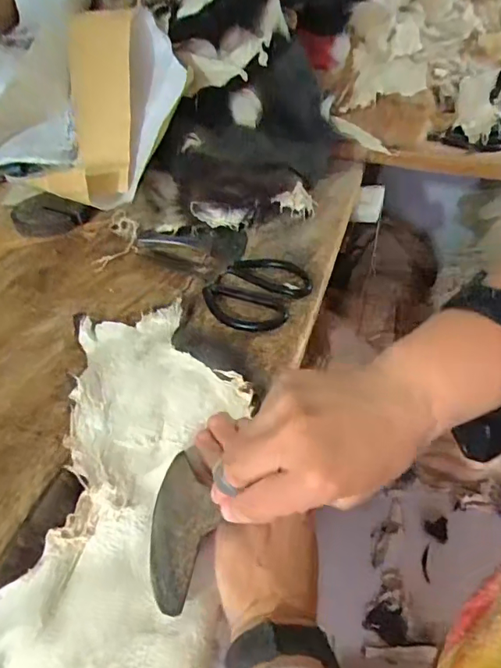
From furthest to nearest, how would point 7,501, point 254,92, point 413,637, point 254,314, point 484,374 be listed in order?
1. point 413,637
2. point 254,92
3. point 254,314
4. point 7,501
5. point 484,374

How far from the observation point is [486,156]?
31.57 inches

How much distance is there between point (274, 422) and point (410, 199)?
1.271m

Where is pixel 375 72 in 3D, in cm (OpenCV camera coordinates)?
(20.0, -41.8, 78.7)

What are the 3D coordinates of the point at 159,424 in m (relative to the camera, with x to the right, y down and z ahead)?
(-0.077, 0.076, 0.416)

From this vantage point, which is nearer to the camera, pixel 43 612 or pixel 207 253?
pixel 43 612

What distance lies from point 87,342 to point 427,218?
1.223 m

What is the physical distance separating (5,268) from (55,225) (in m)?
0.084

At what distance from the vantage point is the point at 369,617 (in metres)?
1.139

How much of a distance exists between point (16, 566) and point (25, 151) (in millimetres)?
657

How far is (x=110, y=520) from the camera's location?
0.350 metres

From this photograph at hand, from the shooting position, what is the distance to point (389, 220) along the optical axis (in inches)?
55.65

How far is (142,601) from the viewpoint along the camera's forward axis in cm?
30.6

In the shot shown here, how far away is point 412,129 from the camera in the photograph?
812 millimetres

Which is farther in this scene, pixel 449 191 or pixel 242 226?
pixel 449 191

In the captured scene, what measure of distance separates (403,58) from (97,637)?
863 mm

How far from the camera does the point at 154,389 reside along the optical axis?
442 millimetres

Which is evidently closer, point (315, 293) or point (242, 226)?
point (315, 293)

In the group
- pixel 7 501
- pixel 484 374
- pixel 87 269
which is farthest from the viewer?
pixel 87 269

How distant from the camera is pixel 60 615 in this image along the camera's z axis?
0.301m

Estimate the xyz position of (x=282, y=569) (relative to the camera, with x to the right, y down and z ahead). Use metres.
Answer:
(0.022, 0.157, 0.329)

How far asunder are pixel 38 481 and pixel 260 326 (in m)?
0.250

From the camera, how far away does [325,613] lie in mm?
1126
